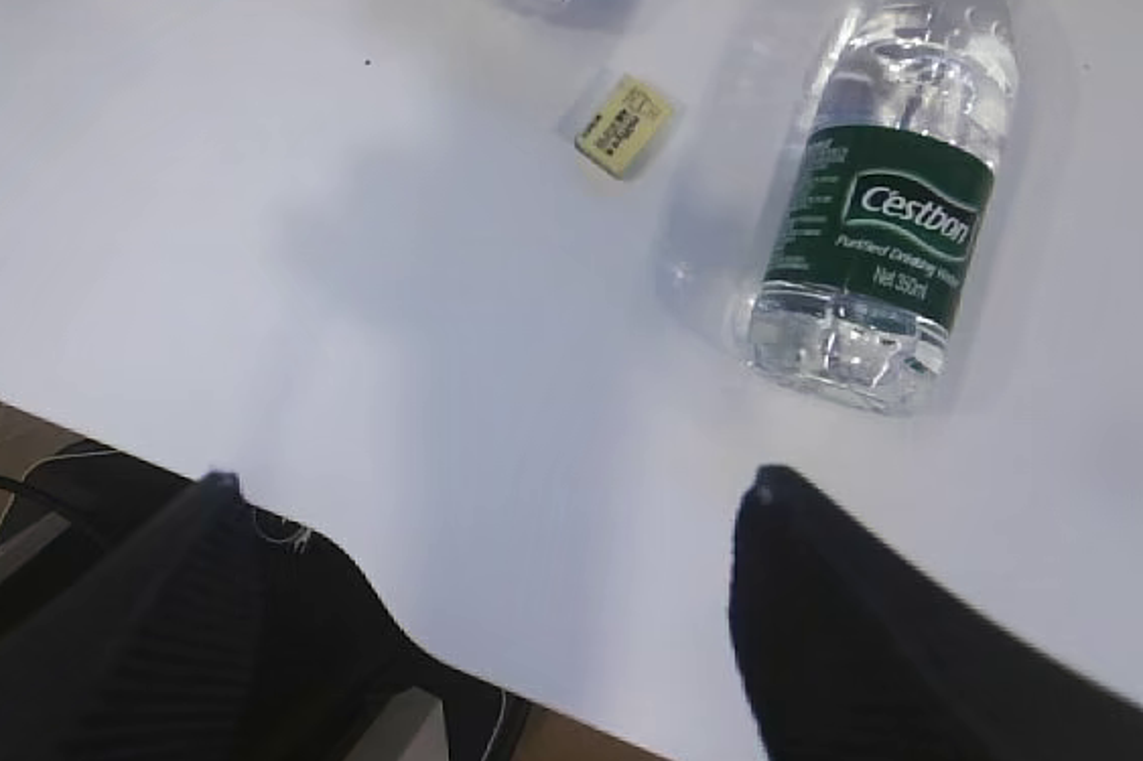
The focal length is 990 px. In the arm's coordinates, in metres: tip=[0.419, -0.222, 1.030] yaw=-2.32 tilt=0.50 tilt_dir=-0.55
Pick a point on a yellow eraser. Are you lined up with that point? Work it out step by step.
Yellow eraser: at (626, 124)
Spot straight below the gripper: (545, 399)
Error right in the picture ≈ 0.030 m
Error up in the picture ≈ 0.099 m
Picture right, in the arm's axes = (cos(yaw), sin(yaw)) = (cos(-2.32), sin(-2.32)) = (-0.681, -0.732)
Picture up, in the arm's axes = (-sin(yaw), cos(yaw)) = (0.732, -0.681)
Move = error right · picture right + error up · picture up = 0.030 · (-0.681, -0.732) + 0.099 · (0.732, -0.681) = (0.052, -0.089) m
New position = tip + move = (0.419, -0.222) + (0.052, -0.089) = (0.471, -0.311) m
Distance to move = √(0.052² + (-0.089)²) = 0.103 m
Lined up (within 0.02 m)? 0.103 ≥ 0.02, so no
